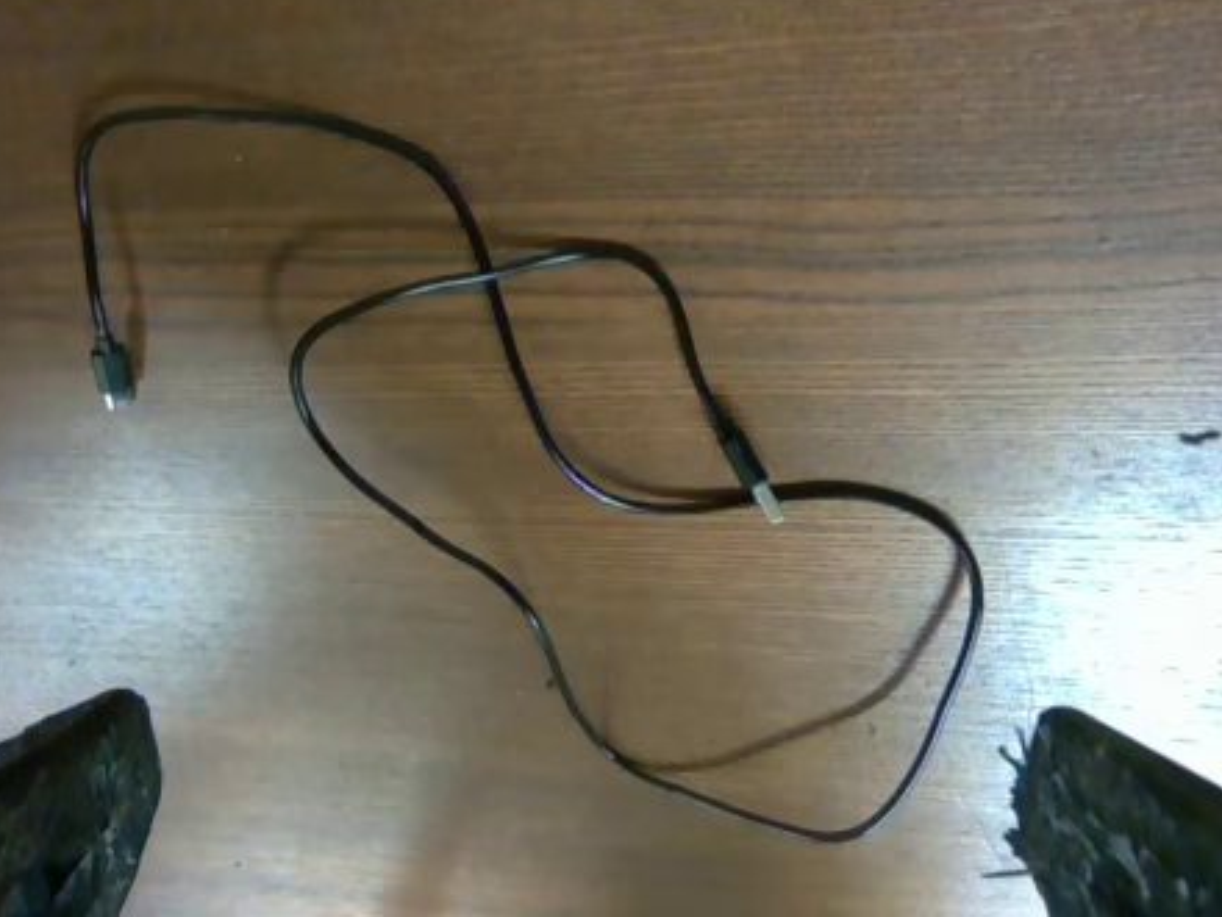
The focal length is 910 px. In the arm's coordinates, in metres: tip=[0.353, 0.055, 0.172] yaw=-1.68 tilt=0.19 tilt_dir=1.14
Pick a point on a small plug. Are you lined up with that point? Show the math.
Small plug: pixel (115, 376)
Where the gripper would land: (716, 313)
Gap right in the image ≈ -0.201 m
Gap up in the image ≈ -0.031 m
Image right, in the arm's axes = (cos(yaw), sin(yaw)) = (cos(-1.68), sin(-1.68)) = (-0.109, -0.994)
Image up, in the arm's axes = (-sin(yaw), cos(yaw)) = (0.994, -0.109)
Move = gap right × image right + gap up × image up = -0.201 × (-0.109, -0.994) + (-0.031) × (0.994, -0.109) = (-0.009, 0.203) m
New position = tip + move = (0.353, 0.055) + (-0.009, 0.203) = (0.344, 0.258) m
Length of the move = √((-0.009)² + 0.203²) = 0.203 m
Lined up (within 0.02 m)? 0.203 ≥ 0.02, so no
